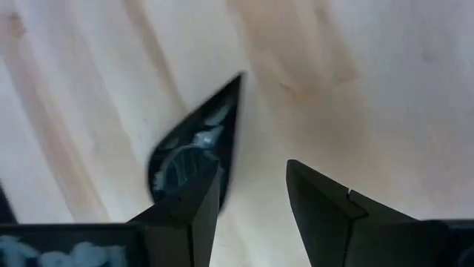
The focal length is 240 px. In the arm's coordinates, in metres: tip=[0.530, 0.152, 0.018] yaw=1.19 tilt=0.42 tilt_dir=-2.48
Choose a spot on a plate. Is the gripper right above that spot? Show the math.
Plate: pixel (194, 151)
Where the gripper would land: (268, 162)
Offset right in the image ≈ -0.035 m
Offset up in the image ≈ 0.006 m
Image right, in the arm's axes = (cos(yaw), sin(yaw)) = (cos(1.19), sin(1.19)) = (0.372, 0.928)
Image up, in the arm's axes = (-sin(yaw), cos(yaw)) = (-0.928, 0.372)
Move = offset right × image right + offset up × image up = -0.035 × (0.372, 0.928) + 0.006 × (-0.928, 0.372) = (-0.019, -0.030) m
New position = tip + move = (0.530, 0.152) + (-0.019, -0.030) = (0.511, 0.122) m
Length of the move = √((-0.019)² + (-0.030)²) = 0.036 m
Lined up (within 0.02 m)? 0.036 ≥ 0.02, so no
